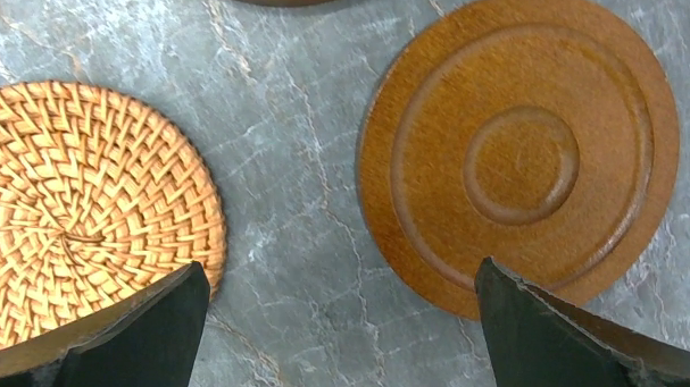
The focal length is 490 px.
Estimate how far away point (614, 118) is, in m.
0.165
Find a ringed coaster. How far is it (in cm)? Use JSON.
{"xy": [521, 142], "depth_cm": 16.4}
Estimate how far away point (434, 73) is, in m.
0.152
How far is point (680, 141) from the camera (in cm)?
17.7
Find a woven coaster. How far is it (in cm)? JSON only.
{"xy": [59, 196], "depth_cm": 15.5}
